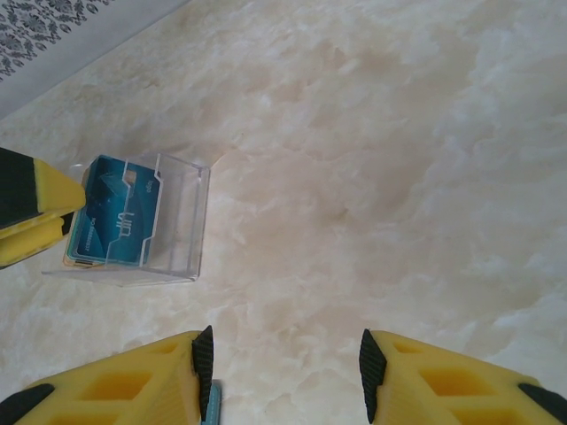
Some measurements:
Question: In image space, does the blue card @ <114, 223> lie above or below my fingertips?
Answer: above

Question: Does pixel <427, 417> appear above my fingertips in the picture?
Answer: no

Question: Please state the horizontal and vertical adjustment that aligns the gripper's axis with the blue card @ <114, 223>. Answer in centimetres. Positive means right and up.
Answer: (-13.8, -5.6)

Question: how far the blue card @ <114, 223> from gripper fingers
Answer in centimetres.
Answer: 23.7

